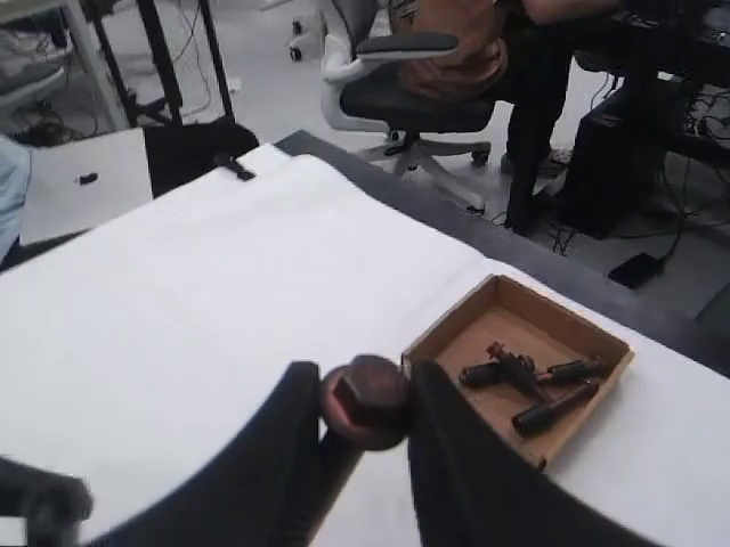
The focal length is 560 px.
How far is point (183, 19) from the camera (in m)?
3.04
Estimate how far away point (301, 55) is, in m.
2.84
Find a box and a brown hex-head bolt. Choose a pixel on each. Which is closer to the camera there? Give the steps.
Box: pixel (505, 312), depth: about 59.8 cm
Brown hex-head bolt: pixel (363, 392), depth: about 11.0 cm
Comparison: 11.0 < 59.8
Closer: brown hex-head bolt
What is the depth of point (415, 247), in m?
0.69
